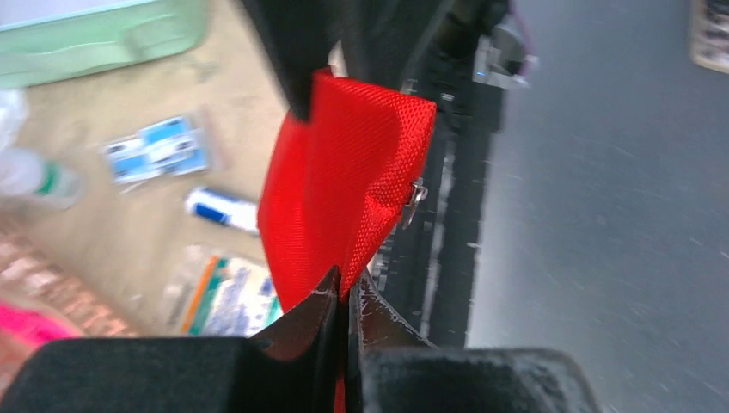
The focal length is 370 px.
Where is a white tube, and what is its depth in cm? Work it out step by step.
Location: (223, 209)
Edge pixels: (219, 224), (229, 195)
Span in pixels = √((229 - 219)² + (224 - 195)²) = 31 px
True span ≈ 3.2 cm
Depth = focal length · true span / span in pixels = 370 · 3.2 / 31 = 38.2 cm
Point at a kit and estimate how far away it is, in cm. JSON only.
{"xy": [94, 39], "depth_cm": 38.0}
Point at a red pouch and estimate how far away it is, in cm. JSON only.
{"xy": [344, 189], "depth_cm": 12.9}
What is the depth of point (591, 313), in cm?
41.2
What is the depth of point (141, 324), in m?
0.368
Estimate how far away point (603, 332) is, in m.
0.408
